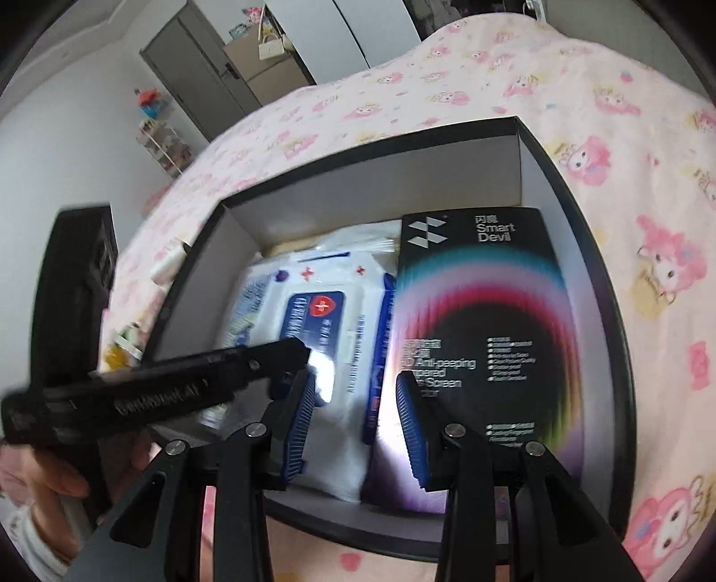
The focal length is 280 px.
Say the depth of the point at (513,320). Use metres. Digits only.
0.123
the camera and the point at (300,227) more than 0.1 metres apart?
Yep.
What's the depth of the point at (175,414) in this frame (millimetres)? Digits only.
82
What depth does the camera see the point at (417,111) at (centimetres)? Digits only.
40.4
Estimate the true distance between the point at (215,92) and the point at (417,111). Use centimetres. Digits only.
263.4
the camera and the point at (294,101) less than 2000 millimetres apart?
Yep.
